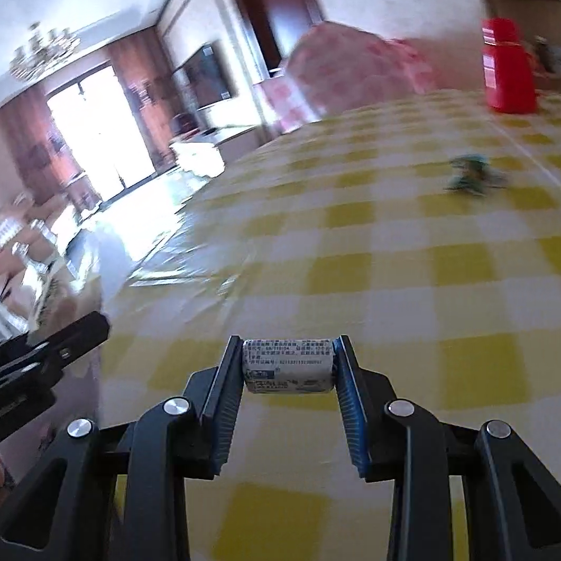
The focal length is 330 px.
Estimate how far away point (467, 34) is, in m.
0.946
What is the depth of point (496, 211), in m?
0.300
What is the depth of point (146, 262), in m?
0.456
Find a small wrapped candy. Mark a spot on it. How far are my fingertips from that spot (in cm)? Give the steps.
Where the fingertips would meet: pixel (291, 355), depth ≈ 12.9 cm
Small wrapped candy: pixel (287, 365), depth ≈ 10.6 cm
Forward = object depth - fingertip depth = 10.6 - 12.9 = -2.3 cm
Right of the fingertips ≈ -0.1 cm
Down from the fingertips ≈ -0.3 cm
Distance = √(forward² + right² + down²) = √((-2.3)² + (-0.1)² + (-0.3)²) = 2.3 cm
